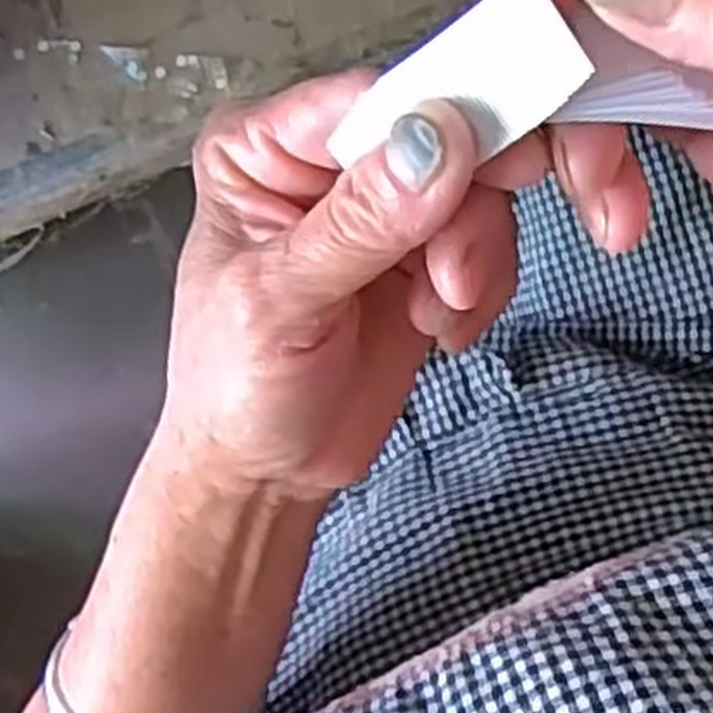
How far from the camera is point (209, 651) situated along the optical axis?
282 mm

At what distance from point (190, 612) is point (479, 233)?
0.123m

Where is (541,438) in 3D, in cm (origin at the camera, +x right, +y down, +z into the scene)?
(6.2, 2.7, 35.8)

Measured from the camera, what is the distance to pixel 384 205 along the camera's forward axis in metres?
0.205

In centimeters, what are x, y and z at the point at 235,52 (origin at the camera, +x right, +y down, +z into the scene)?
(-3.1, -7.8, 28.1)

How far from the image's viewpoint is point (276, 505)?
0.268 m

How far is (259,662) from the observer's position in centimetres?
29.4

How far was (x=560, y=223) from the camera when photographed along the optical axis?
1.304 ft

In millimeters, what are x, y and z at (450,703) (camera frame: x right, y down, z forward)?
(19, 69, 219)

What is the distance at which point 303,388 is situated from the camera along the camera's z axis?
0.757 ft

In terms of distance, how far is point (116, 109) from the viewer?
0.285 metres

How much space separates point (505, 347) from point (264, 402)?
16.6cm

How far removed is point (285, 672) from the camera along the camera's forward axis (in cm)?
35.0

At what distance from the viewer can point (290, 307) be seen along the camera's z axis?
21.7 cm
